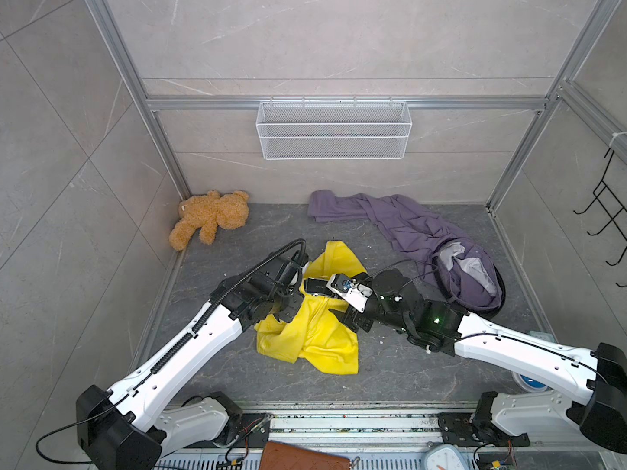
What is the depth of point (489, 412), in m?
0.65
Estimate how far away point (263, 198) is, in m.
1.24
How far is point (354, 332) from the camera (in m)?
0.67
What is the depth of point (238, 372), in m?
0.84
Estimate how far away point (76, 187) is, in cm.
70.2
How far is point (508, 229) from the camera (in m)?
1.20
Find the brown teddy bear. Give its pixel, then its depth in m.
(205, 213), 1.076 m
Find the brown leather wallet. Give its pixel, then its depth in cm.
(278, 458), 69.5 cm
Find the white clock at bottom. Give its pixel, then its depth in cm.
(439, 460), 69.4 cm
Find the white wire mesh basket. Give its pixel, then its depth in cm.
(283, 135), 95.3 cm
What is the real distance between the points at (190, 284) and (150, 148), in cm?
45.2
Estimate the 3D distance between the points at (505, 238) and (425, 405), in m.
0.71
